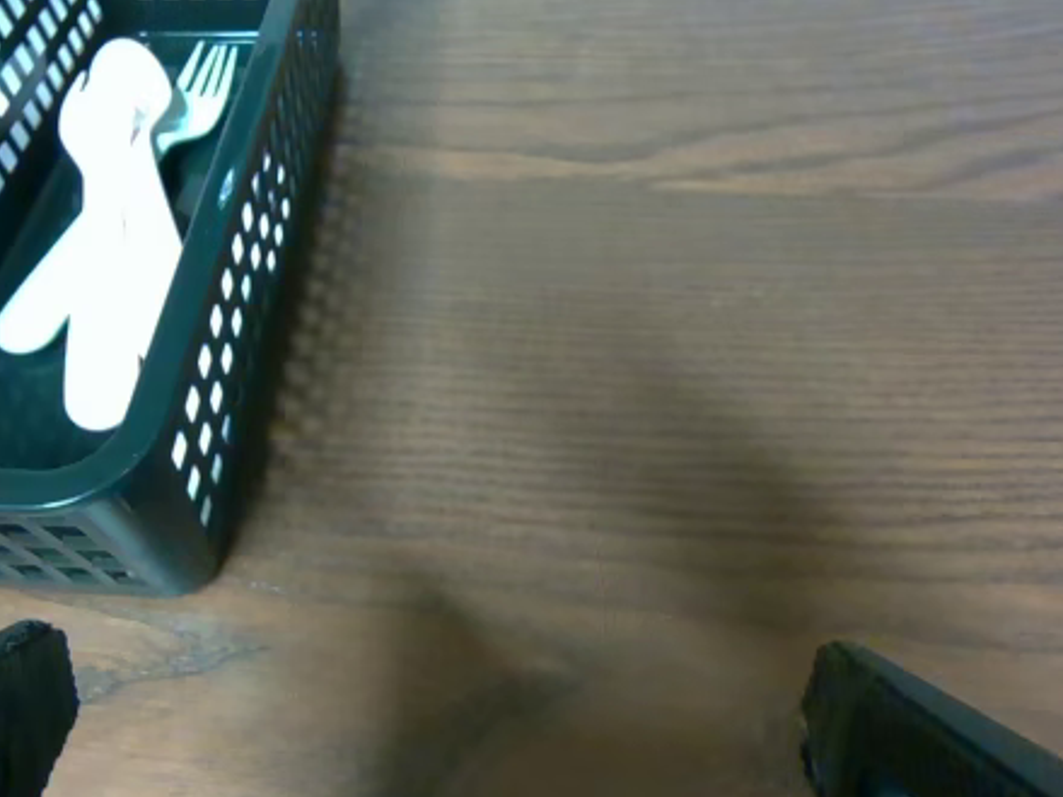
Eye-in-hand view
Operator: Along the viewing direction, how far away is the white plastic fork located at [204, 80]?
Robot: 330 millimetres
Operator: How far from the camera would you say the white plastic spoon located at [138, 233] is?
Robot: 268 millimetres
